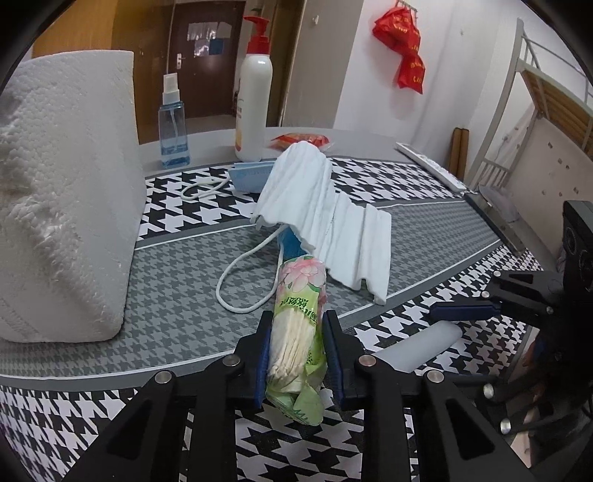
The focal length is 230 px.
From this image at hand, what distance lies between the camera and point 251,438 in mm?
90

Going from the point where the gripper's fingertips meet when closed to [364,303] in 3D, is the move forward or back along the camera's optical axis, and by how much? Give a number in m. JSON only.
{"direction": "forward", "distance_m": 0.029}

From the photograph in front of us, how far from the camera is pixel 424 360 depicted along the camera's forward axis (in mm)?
127

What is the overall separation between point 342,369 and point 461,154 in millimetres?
2510

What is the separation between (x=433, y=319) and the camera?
0.158 m

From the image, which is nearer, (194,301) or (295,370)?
(295,370)

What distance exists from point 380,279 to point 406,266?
4.2 cm

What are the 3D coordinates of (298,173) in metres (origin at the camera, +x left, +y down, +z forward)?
(0.000, -0.070, 0.181)

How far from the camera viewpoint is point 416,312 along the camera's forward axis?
0.527 feet

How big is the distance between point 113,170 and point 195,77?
3656mm

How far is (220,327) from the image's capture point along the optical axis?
0.131 meters

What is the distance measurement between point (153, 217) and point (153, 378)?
6.79 inches

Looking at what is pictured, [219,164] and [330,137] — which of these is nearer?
[219,164]

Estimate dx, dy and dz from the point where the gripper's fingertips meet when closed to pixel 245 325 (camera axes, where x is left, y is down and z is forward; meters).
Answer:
(0.032, 0.007, 0.005)

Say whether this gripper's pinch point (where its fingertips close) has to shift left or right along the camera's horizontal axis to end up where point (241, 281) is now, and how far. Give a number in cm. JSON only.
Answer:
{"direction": "left", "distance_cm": 4.0}

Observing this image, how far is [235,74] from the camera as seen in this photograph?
2.532 m

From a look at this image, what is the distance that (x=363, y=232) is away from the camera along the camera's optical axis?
0.678 feet

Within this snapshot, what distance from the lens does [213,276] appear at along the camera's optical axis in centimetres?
15.5

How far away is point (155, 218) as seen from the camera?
0.608 ft

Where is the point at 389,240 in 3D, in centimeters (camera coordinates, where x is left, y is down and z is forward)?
(-8.7, -1.6, 20.6)

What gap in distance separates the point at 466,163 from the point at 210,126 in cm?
309.1

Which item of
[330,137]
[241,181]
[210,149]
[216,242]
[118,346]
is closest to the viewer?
[118,346]

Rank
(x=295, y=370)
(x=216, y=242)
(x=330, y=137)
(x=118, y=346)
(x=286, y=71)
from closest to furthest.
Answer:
(x=295, y=370) < (x=118, y=346) < (x=216, y=242) < (x=330, y=137) < (x=286, y=71)

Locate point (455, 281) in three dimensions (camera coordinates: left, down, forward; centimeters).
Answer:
(-15.9, 2.4, 19.1)

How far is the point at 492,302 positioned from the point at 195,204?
10.92 inches

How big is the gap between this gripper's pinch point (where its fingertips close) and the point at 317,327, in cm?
3.0

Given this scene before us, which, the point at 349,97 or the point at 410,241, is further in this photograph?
the point at 349,97
